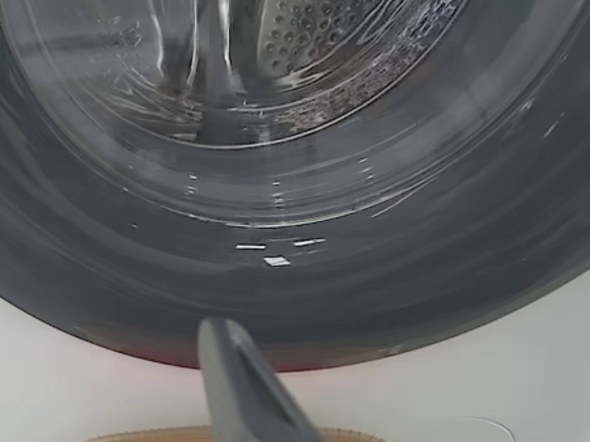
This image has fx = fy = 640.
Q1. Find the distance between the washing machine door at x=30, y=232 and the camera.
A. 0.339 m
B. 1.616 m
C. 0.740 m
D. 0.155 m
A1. A

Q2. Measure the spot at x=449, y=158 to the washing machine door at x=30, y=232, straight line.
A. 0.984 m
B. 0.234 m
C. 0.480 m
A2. B

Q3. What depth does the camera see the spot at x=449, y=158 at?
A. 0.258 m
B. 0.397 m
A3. B

